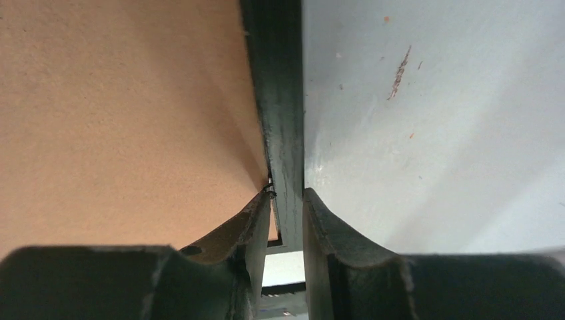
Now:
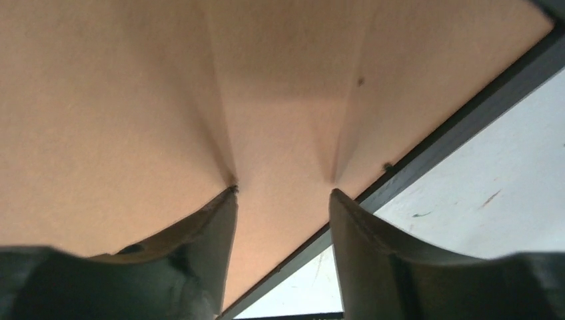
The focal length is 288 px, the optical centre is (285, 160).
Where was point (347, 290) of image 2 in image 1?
on the gripper
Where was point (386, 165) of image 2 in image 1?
moved
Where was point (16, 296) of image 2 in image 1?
on the gripper
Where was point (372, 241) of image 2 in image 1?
on the gripper
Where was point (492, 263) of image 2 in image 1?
on the gripper
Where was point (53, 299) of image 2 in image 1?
on the gripper
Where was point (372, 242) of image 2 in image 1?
on the gripper
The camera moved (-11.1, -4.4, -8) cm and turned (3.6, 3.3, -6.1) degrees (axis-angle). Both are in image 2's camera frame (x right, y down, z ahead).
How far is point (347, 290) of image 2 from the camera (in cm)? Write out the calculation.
Same point in image 1: it moves with the camera, so can't triangulate
Depth by eye ≈ 10.7 cm
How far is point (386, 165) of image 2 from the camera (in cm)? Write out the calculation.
Same point in image 1: it moved, so can't triangulate
Depth by eye ≈ 15.4 cm
